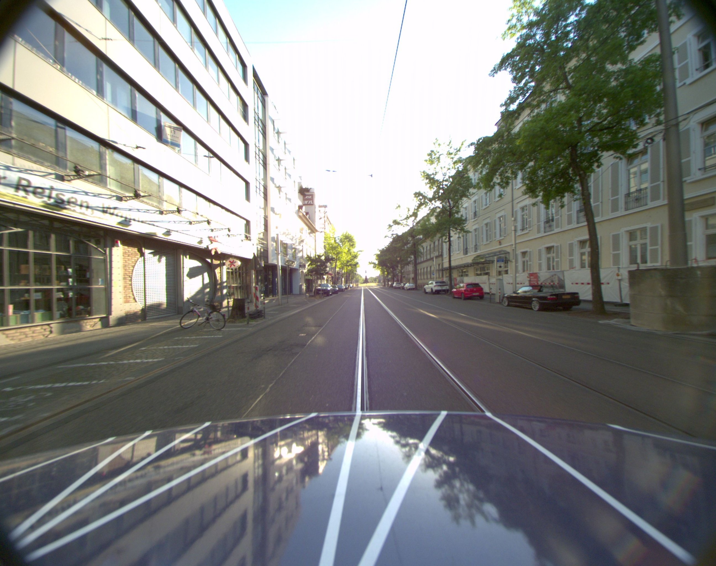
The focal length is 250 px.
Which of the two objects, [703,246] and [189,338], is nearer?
[189,338]

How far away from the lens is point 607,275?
1339cm

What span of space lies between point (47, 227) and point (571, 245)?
25.3 m

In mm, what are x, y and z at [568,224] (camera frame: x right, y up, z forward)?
(14068, 4131, 16904)

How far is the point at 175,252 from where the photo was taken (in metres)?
13.0

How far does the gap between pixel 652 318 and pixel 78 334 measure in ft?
59.9

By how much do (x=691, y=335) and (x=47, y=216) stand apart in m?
18.3

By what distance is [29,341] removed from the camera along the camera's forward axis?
23.6ft

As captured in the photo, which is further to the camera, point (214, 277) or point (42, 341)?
point (214, 277)

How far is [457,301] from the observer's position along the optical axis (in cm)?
2042

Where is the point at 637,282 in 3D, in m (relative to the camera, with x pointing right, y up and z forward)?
(8.78, 0.10, 7.94)

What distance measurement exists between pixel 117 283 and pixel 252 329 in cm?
547

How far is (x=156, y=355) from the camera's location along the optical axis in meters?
6.31

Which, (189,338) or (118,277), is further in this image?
(118,277)

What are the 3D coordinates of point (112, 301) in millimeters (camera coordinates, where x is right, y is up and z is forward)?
(-9301, -581, 9462)

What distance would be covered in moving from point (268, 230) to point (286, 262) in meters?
4.99

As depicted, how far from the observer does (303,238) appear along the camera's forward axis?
38.4 meters

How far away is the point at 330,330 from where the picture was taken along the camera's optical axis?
29.4 ft

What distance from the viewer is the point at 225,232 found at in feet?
53.7

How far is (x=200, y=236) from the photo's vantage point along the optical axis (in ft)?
45.2

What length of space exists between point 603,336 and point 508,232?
19.3m

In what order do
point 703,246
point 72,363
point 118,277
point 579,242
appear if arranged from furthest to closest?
point 579,242 > point 703,246 > point 118,277 > point 72,363

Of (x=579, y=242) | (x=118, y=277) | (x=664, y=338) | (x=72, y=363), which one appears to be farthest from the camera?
(x=579, y=242)
